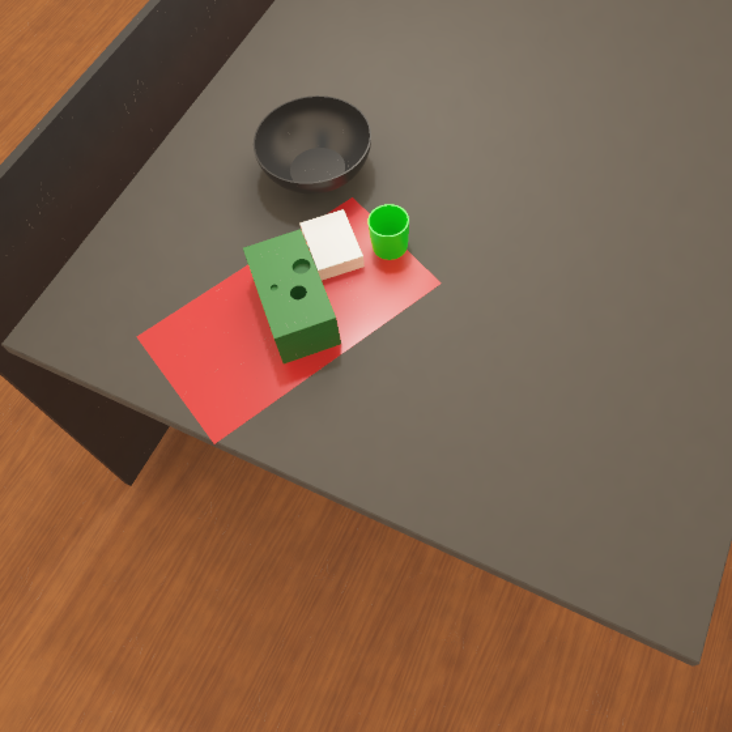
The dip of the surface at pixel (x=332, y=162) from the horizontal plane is 0°.
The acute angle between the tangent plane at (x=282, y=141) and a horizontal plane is 47°.
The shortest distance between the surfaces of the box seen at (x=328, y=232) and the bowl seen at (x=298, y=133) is 4 cm.
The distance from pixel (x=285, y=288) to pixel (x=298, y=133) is 37 cm.
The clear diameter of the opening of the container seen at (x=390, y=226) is 6 cm.
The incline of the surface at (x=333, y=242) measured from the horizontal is 0°.
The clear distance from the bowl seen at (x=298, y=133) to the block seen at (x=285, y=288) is 9 cm.
